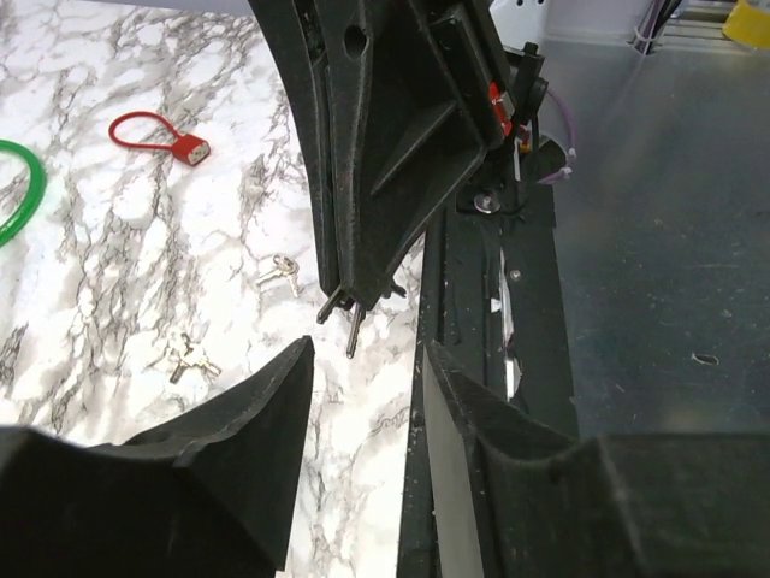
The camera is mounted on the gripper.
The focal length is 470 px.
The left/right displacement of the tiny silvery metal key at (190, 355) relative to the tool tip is 7 in left.
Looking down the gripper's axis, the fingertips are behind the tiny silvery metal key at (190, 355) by 6 in.
